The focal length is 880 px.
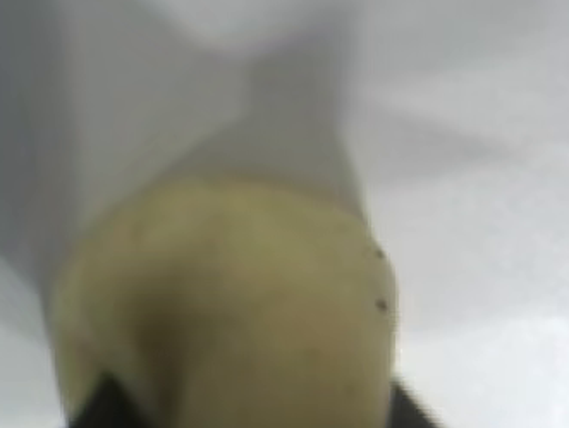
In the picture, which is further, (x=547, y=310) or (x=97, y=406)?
(x=547, y=310)

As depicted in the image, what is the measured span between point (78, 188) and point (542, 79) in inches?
2.44

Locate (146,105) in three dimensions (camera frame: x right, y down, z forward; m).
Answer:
(-0.018, -0.014, 0.115)

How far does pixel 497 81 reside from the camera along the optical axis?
0.113 meters

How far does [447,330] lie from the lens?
0.127 metres

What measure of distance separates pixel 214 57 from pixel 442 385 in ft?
0.191

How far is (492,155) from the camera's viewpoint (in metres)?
0.117

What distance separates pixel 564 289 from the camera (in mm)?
125

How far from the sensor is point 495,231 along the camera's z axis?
0.397 feet

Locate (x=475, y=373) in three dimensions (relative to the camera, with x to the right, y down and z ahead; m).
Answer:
(0.027, 0.023, 0.130)

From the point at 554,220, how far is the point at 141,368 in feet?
0.189

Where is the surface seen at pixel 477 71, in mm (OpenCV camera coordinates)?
(24, -18, 113)

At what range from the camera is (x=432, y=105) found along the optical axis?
115 mm

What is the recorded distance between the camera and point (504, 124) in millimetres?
116

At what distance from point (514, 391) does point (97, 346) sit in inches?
2.39

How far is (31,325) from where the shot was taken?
0.129 meters

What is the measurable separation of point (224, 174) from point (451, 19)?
0.035m

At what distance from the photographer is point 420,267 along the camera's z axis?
4.83 inches

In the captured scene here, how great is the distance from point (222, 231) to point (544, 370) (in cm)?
5.3
